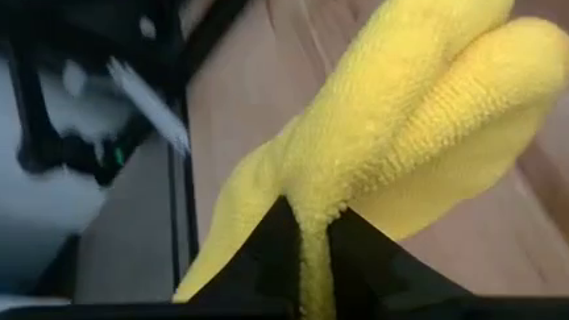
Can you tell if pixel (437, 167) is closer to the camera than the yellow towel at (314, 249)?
No
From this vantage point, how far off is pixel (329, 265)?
From where the picture was taken, pixel (329, 265) is about 0.085 m away.
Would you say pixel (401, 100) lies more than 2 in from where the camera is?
Yes
